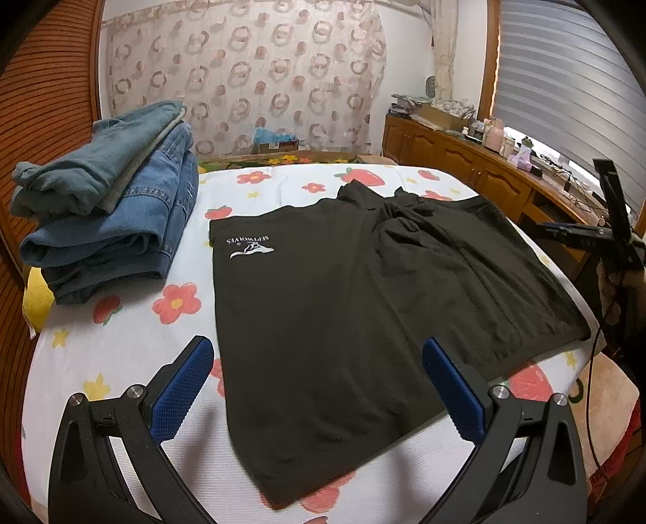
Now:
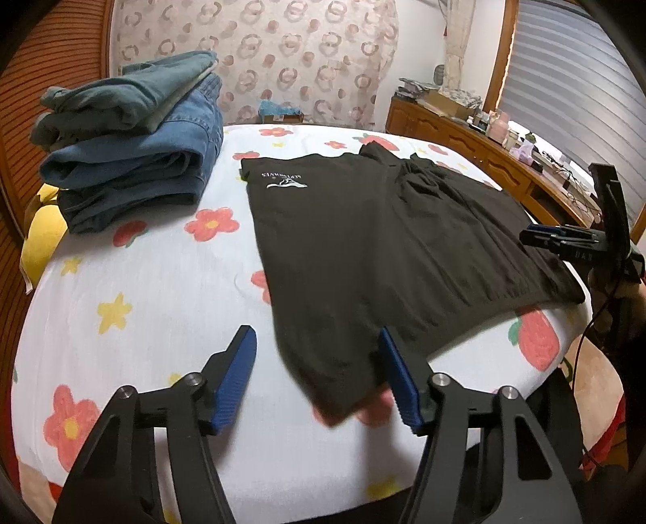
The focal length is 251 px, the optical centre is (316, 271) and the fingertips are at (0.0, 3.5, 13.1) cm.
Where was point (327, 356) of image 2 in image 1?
[269, 453]
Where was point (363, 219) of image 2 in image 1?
[328, 287]
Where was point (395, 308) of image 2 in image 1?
[344, 401]
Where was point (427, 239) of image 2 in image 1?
[400, 304]
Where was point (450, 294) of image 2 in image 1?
[417, 374]
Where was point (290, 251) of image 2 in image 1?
[245, 336]
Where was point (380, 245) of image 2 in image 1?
[342, 322]
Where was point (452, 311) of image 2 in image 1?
[416, 396]
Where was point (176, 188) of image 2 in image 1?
[140, 267]
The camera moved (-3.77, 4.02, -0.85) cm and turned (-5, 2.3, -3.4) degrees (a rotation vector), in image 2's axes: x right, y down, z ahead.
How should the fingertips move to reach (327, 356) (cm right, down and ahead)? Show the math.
Match in image 1: (269, 453)
Lens distortion: too large to triangulate
Depth ≈ 11.8 cm
Right of the camera ≈ 0.5 cm
Down from the camera ≈ 4.2 cm
From the fingertips = (right, down, depth) − fingertips = (0.5, 4.2, 11.8) − (0.0, 3.5, 13.1) = (0.5, 0.7, -1.3) cm
Between the fingers? yes
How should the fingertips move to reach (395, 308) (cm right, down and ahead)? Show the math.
Match in image 1: (344, 401)
Lens distortion: too large to triangulate
Depth ≈ 14.2 cm
Right of the camera ≈ 4.6 cm
Down from the camera ≈ 2.2 cm
From the fingertips = (right, down, depth) − fingertips = (4.6, 2.2, 14.2) − (0.0, 3.5, 13.1) = (4.6, -1.3, 1.1) cm
Between the fingers? maybe
